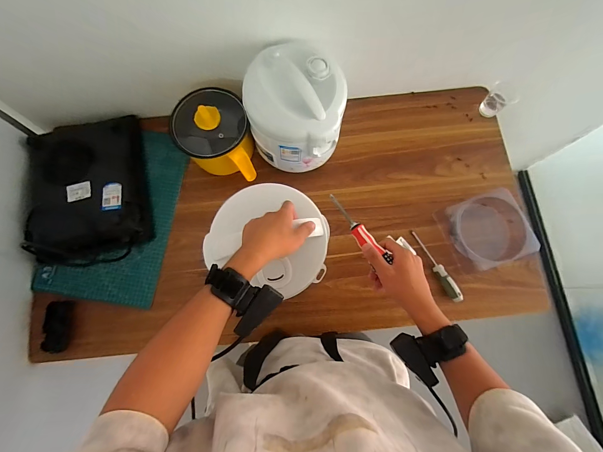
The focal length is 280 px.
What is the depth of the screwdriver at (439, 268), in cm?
65.7
